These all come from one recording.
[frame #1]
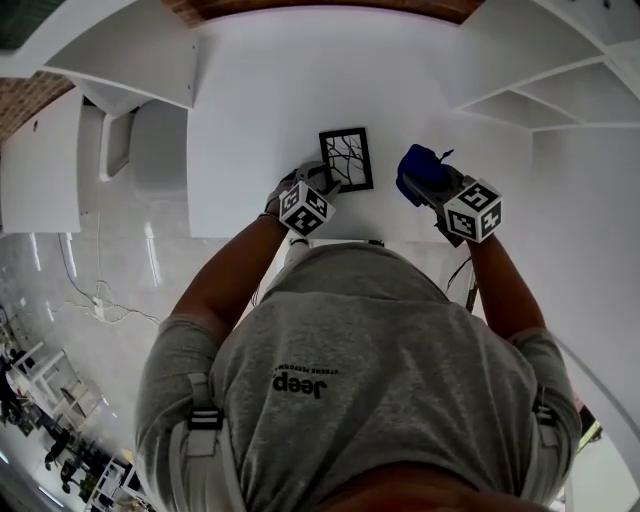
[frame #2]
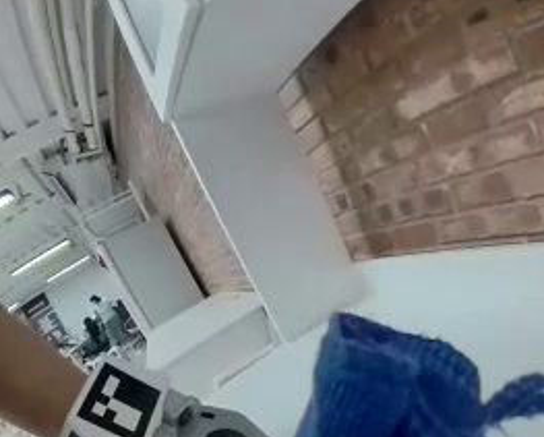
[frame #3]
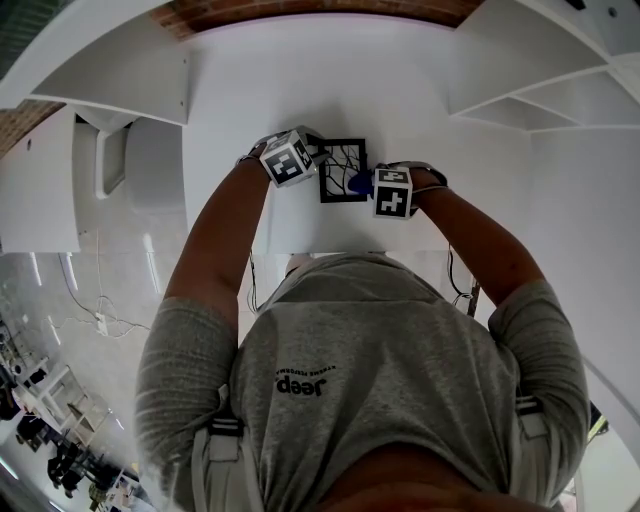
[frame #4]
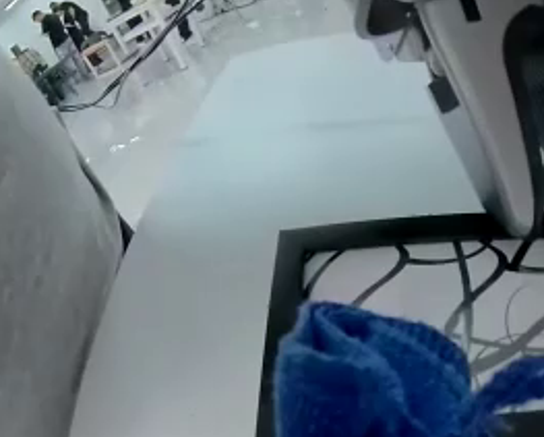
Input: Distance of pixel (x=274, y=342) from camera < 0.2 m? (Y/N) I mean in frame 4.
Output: Y
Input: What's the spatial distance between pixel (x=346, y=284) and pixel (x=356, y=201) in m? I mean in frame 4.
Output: 0.06 m
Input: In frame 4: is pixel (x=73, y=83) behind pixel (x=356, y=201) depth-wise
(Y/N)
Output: Y
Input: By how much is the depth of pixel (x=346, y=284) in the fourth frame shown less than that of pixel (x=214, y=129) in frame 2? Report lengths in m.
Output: 0.51 m
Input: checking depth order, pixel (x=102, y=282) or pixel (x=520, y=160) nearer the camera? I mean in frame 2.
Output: pixel (x=520, y=160)
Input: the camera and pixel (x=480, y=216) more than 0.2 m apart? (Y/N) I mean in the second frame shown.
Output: Y
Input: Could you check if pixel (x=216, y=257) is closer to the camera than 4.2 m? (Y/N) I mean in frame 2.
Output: Y
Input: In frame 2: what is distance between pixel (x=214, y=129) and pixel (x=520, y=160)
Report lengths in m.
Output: 0.54 m
